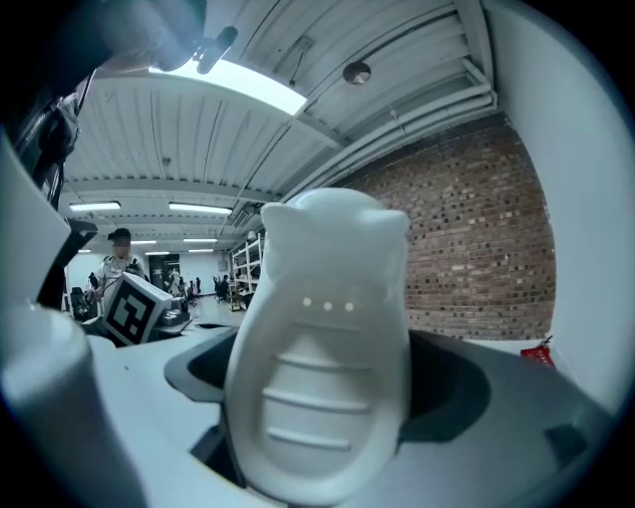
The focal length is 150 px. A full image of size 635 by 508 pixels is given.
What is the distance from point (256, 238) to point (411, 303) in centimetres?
319.5

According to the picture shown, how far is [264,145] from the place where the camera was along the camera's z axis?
1617mm

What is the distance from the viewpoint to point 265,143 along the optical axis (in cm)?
158.4

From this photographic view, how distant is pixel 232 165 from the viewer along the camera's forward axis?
1848 millimetres

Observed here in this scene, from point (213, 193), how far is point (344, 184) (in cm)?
213.3

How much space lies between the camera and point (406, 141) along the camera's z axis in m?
1.258

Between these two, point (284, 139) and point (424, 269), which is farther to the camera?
point (284, 139)

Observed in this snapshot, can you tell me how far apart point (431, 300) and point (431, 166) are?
4.475 feet

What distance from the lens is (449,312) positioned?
1117 millimetres

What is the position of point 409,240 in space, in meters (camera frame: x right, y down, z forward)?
(0.962, -0.142, 1.428)

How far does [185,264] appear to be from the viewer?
14.491ft

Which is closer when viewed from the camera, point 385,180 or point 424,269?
point 424,269

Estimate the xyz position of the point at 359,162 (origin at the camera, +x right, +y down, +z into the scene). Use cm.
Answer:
(51.4, -113.3, 165.9)

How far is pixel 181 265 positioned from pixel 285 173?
5.063 meters

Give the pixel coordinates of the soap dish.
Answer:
(324, 346)

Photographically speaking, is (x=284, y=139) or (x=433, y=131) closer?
(x=433, y=131)

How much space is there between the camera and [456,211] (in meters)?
1.065

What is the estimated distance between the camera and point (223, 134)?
4.236ft
